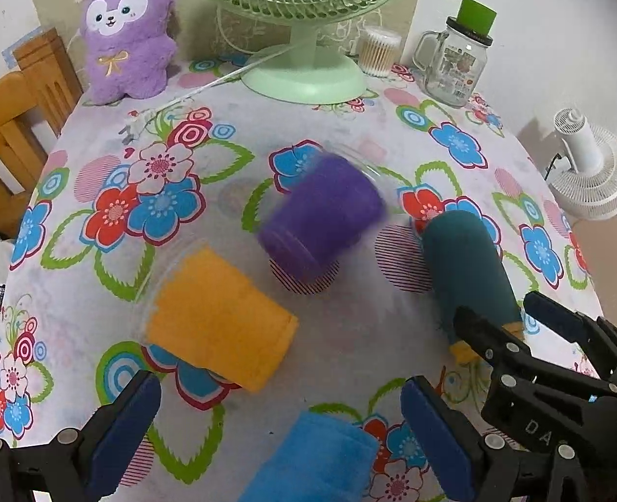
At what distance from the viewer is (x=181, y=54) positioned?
0.378 metres

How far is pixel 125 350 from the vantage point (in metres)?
0.178

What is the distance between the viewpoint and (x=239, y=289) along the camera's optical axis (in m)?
0.157

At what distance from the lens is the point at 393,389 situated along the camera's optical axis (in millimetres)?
190

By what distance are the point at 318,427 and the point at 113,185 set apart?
280 mm

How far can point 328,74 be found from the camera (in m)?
0.349

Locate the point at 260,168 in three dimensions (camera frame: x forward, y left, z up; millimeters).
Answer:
(274, 44, 79)

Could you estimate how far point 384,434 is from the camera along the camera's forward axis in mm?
173

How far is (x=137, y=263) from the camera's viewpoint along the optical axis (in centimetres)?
21.2

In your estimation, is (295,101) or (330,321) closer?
(330,321)

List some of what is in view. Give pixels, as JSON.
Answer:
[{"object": "blue felt-covered clear plastic cup", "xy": [305, 491]}]

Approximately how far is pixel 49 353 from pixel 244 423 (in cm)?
17.1

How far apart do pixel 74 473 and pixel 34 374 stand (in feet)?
0.672

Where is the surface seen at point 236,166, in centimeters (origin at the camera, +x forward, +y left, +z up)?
(27.2, 6.6, 8.2)

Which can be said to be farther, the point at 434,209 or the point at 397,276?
the point at 434,209

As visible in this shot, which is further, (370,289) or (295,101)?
(295,101)

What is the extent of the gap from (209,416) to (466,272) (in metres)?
0.199

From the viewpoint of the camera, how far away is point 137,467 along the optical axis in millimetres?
138
